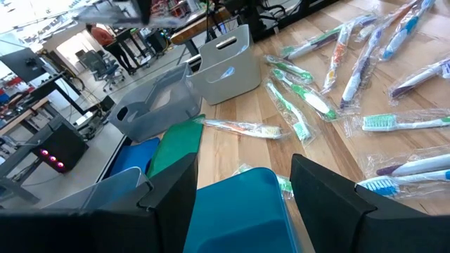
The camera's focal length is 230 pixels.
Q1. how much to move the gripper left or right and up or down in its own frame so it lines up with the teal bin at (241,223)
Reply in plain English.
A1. The sideways and vertical offset from the gripper's axis to the teal bin at (241,223) is 0.2 inches to the right and 4.6 inches down.

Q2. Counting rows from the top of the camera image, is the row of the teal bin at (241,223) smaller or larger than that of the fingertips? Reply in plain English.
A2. The row number is larger for the teal bin at (241,223).

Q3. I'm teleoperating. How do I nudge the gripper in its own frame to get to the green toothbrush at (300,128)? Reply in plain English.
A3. The hand-frame displacement from the fingertips to the green toothbrush at (300,128) is 3.5 inches to the right, 2.0 inches down and 7.6 inches forward.

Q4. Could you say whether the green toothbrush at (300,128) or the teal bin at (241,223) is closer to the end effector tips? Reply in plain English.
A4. Among the green toothbrush at (300,128) and the teal bin at (241,223), the end effector's fingertips are closer to the teal bin.

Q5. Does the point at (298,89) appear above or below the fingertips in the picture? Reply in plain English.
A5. The point at (298,89) appears above the fingertips in the picture.

